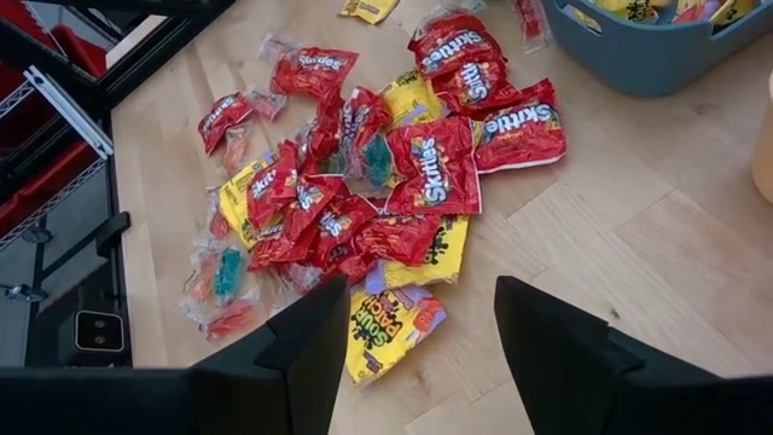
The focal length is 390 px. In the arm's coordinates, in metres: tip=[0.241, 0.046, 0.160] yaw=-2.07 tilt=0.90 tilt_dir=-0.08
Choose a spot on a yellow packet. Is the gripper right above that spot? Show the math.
Yellow packet: pixel (399, 315)
Where the gripper would land: (528, 352)
Offset right in the image ≈ -0.081 m
Offset up in the image ≈ 0.026 m
Image right, in the arm's axes = (cos(yaw), sin(yaw)) = (cos(-2.07), sin(-2.07)) = (-0.479, -0.878)
Image up, in the arm's axes = (-sin(yaw), cos(yaw)) = (0.878, -0.479)
Move = offset right * image right + offset up * image up = -0.081 * (-0.479, -0.878) + 0.026 * (0.878, -0.479) = (0.062, 0.059) m
Goal = tip + move = (0.241, 0.046) + (0.062, 0.059) = (0.303, 0.105) m
Length of the move = sqrt(0.062^2 + 0.059^2) = 0.086 m
Lined up (within 0.02 m)? 0.086 >= 0.02, so no
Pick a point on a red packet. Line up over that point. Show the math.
Red packet: pixel (524, 138)
Where the gripper would land: (528, 352)
Offset right in the image ≈ 0.020 m
Offset up in the image ≈ 0.151 m
Image right, in the arm's axes = (cos(yaw), sin(yaw)) = (cos(-2.07), sin(-2.07)) = (-0.479, -0.878)
Image up, in the arm's axes = (-sin(yaw), cos(yaw)) = (0.878, -0.479)
Move = offset right * image right + offset up * image up = 0.020 * (-0.479, -0.878) + 0.151 * (0.878, -0.479) = (0.123, -0.090) m
Goal = tip + move = (0.241, 0.046) + (0.123, -0.090) = (0.364, -0.044) m
Length of the move = sqrt(0.123^2 + (-0.090)^2) = 0.152 m
Already lined up (within 0.02 m)? 0.152 >= 0.02, so no
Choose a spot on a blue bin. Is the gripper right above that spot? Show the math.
Blue bin: pixel (645, 58)
Where the gripper would land: (528, 352)
Offset right in the image ≈ 0.099 m
Offset up in the image ≈ 0.161 m
Image right, in the arm's axes = (cos(yaw), sin(yaw)) = (cos(-2.07), sin(-2.07)) = (-0.479, -0.878)
Image up, in the arm's axes = (-sin(yaw), cos(yaw)) = (0.878, -0.479)
Move = offset right * image right + offset up * image up = 0.099 * (-0.479, -0.878) + 0.161 * (0.878, -0.479) = (0.094, -0.164) m
Goal = tip + move = (0.241, 0.046) + (0.094, -0.164) = (0.335, -0.118) m
Length of the move = sqrt(0.094^2 + (-0.164)^2) = 0.189 m
Lined up (within 0.02 m)? 0.189 >= 0.02, so no
